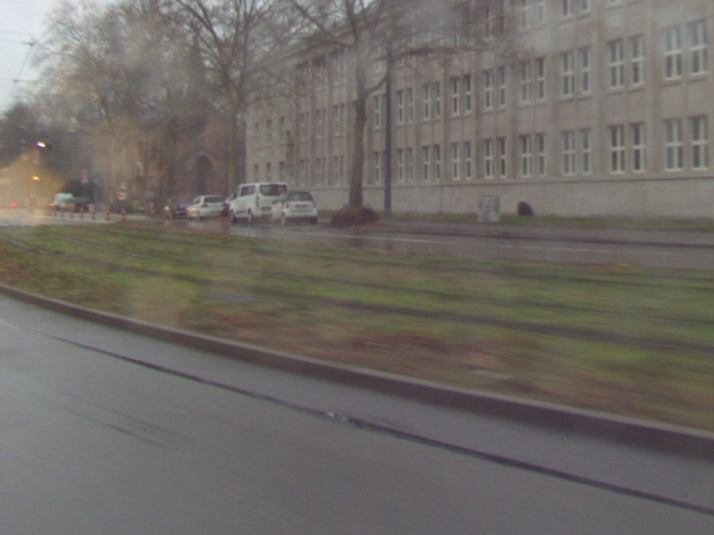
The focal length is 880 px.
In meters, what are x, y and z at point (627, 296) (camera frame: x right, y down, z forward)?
(3.33, 0.37, 10.57)

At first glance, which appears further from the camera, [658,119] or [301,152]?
[301,152]

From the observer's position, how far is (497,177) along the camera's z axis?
43601 millimetres

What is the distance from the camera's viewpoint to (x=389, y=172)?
2130 inches

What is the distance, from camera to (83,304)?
37.7ft

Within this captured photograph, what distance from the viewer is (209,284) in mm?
13051

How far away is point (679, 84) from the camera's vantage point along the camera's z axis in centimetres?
3177

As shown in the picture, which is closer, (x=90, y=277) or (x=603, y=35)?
(x=90, y=277)

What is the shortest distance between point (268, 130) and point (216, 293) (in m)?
64.6

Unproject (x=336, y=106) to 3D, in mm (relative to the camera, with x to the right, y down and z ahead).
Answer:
(-1330, -11096, 61838)

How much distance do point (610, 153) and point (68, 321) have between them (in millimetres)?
29189

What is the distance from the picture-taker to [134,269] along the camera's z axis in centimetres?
1598

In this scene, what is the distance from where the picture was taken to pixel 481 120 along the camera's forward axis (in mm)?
44667

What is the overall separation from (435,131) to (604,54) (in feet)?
48.8

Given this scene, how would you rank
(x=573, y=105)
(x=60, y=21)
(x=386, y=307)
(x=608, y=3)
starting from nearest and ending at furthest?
(x=386, y=307)
(x=608, y=3)
(x=573, y=105)
(x=60, y=21)

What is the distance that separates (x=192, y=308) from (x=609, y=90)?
2902 cm

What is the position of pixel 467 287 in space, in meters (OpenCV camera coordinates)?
(1.53, 0.27, 12.03)

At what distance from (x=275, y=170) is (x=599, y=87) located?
4106cm

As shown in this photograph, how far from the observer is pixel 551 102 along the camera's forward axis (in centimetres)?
3869

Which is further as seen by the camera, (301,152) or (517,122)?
(301,152)

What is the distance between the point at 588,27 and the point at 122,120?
44363mm

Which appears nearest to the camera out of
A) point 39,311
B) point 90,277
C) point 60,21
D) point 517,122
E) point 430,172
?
point 39,311

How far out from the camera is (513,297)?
1073cm
